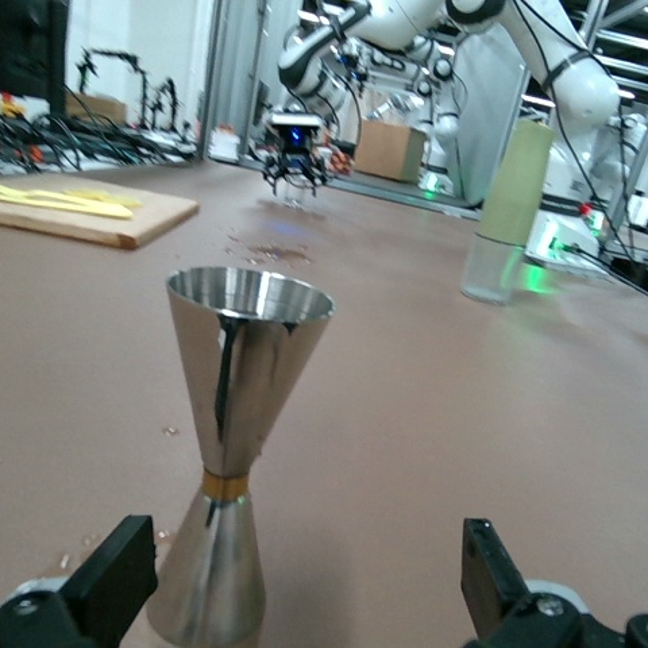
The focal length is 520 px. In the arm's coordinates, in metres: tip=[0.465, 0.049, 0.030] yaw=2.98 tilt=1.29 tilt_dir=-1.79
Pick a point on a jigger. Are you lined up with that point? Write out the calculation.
Jigger: pixel (227, 452)
Spot straight below the gripper: (289, 630)
Offset right in the picture ≈ -0.028 m
Offset up in the picture ≈ -0.001 m
Picture right, in the arm's axes = (cos(yaw), sin(yaw)) = (cos(2.98), sin(2.98)) = (-0.987, 0.161)
Picture up, in the arm's axes = (-sin(yaw), cos(yaw)) = (-0.161, -0.987)
Move = offset right × picture right + offset up × picture up = -0.028 × (-0.987, 0.161) + (-0.001) × (-0.161, -0.987) = (0.028, -0.004) m
New position = tip + move = (0.465, 0.049) + (0.028, -0.004) = (0.493, 0.045) m
Length of the move = √(0.028² + (-0.004)²) = 0.028 m
Lined up (within 0.02 m)? 0.028 ≥ 0.02, so no
